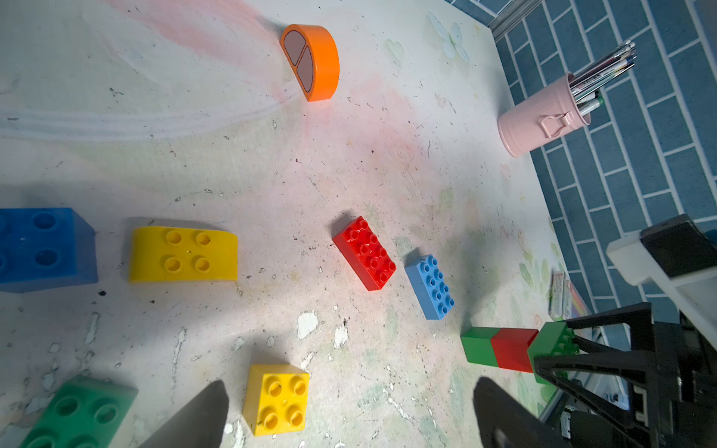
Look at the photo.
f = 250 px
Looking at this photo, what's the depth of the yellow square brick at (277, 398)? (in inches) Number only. 6.0
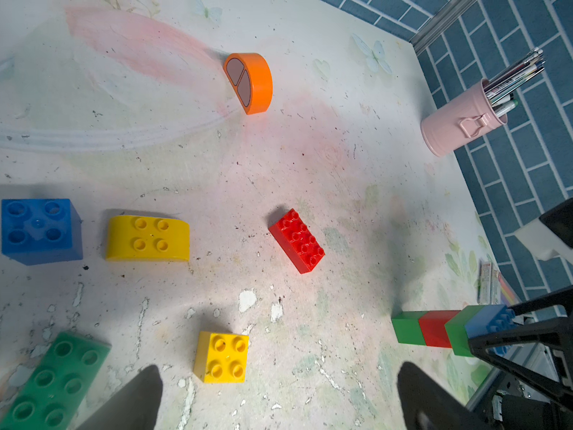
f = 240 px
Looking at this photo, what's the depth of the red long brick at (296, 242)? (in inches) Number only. 10.4
